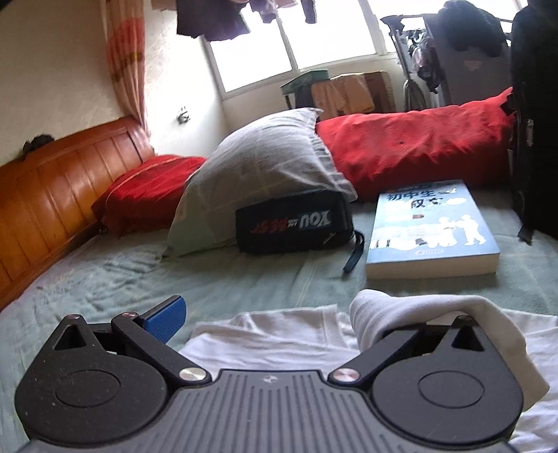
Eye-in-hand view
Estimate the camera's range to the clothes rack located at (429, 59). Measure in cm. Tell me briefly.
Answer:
The clothes rack located at (429, 59) sits 94.3 centimeters from the camera.
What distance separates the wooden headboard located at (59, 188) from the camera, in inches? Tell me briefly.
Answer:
The z-distance from the camera to the wooden headboard located at (59, 188) is 36.7 inches.
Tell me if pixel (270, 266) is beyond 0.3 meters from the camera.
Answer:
Yes.
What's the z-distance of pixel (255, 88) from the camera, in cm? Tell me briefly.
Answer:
The range from the camera to pixel (255, 88) is 215.0 centimeters.
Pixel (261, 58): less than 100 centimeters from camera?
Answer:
No.
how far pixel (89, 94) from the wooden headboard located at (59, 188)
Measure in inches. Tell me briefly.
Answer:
The straight-line distance between pixel (89, 94) and the wooden headboard located at (59, 188) is 24.8 inches.
